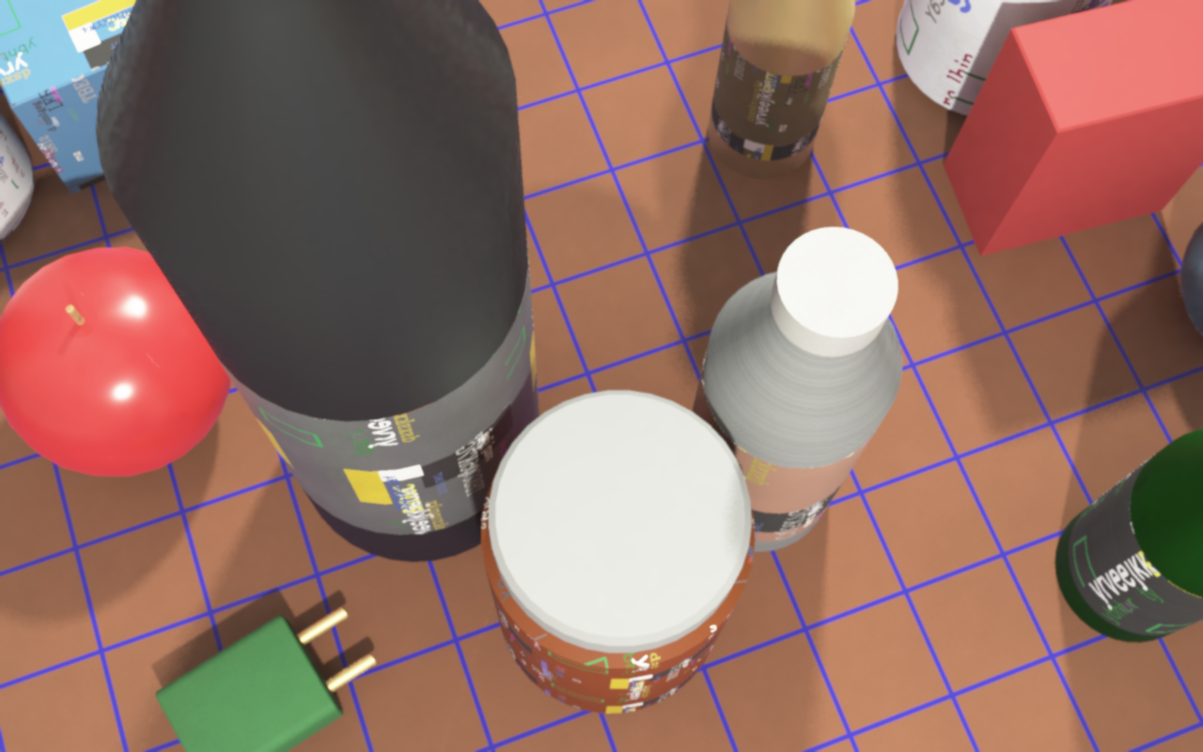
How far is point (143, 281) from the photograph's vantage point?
1.517ft

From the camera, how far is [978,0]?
0.500 metres

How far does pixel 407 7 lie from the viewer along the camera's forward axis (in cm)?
26.3

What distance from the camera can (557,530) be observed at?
0.378 meters

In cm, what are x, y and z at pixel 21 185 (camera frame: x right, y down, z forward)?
(-21.8, -7.2, 53.1)

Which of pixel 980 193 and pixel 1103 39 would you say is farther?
pixel 980 193

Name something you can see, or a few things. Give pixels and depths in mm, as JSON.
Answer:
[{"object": "box", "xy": [1083, 123], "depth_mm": 458}, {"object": "bottle", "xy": [803, 376], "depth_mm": 370}]

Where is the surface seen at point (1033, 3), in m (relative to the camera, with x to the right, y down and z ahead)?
(0.150, -0.129, 0.489)

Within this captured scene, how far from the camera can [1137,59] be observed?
467mm

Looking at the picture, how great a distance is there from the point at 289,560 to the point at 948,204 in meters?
0.285

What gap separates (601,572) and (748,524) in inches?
1.65

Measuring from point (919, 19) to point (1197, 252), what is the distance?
0.442 feet

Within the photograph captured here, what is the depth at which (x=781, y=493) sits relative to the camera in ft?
1.416

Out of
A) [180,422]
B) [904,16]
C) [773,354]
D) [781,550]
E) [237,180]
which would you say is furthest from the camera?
[904,16]

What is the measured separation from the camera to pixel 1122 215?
546mm

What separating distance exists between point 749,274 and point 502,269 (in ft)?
0.747

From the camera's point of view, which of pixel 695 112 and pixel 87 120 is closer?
pixel 87 120

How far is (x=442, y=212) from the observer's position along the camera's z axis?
28.2 cm
